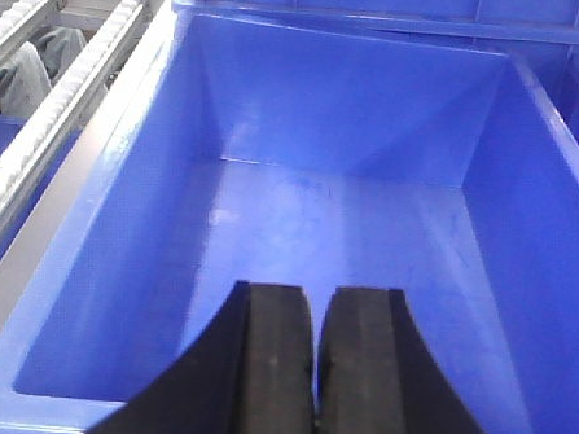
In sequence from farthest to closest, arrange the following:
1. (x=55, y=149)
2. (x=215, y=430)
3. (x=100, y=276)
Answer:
(x=55, y=149), (x=100, y=276), (x=215, y=430)

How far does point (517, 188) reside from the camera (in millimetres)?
569

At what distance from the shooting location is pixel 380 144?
2.295ft

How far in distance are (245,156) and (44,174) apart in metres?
0.23

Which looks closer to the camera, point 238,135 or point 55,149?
point 238,135

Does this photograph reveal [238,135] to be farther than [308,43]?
Yes

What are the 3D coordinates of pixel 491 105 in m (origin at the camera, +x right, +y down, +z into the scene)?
(0.210, -0.116, 0.660)

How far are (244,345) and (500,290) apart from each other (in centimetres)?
51.9

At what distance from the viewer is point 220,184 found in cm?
68.7

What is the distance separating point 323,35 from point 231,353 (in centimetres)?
57.4

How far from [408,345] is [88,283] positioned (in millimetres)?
305

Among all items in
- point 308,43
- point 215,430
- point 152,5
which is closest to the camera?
point 215,430

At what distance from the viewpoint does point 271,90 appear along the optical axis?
668mm

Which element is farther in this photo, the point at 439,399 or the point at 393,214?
the point at 393,214

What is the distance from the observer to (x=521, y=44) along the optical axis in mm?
658

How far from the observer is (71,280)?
1.130 ft

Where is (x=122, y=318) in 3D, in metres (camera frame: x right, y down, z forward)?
(-0.118, 0.071, 0.458)

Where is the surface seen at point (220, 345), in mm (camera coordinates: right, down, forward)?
(-10, 19, 97)

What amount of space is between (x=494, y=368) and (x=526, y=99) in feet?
0.80

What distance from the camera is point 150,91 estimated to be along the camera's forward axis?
49.5cm

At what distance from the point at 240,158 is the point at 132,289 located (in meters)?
0.27

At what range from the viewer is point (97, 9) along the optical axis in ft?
3.75

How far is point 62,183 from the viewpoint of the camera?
0.63 meters
